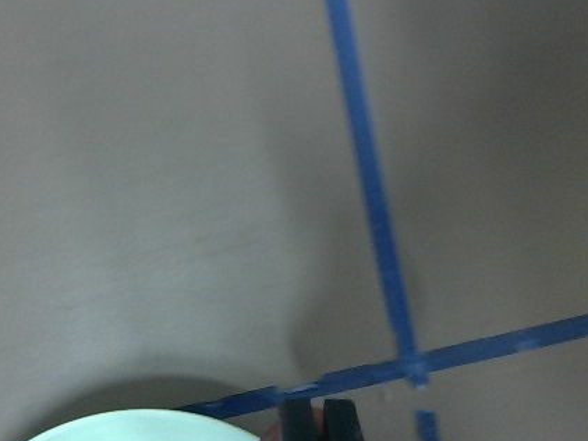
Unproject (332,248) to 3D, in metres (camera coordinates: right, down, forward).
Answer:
(0.017, 0.013, 0.296)

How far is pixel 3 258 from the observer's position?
29.7 cm

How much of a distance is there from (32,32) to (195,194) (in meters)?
0.105

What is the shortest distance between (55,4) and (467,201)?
20.7cm

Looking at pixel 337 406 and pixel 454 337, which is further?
pixel 454 337

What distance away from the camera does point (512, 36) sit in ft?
0.947

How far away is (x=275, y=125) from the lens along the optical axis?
0.292 m

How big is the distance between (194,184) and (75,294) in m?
0.076

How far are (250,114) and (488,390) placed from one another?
166 mm

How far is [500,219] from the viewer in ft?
0.967

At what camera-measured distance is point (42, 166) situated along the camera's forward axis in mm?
294

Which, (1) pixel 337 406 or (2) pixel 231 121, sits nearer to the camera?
(1) pixel 337 406

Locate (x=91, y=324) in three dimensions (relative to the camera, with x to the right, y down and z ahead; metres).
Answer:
(-0.094, 0.049, 0.298)

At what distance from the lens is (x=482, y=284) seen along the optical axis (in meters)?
0.297

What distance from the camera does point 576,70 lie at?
290 mm

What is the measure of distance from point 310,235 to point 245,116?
62 mm

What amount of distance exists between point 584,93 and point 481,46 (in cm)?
5.0

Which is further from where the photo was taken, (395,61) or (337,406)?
(395,61)

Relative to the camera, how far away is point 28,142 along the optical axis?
11.55 inches

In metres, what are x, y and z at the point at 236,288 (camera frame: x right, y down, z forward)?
(-0.027, 0.031, 0.297)

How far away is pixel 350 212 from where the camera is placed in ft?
0.967
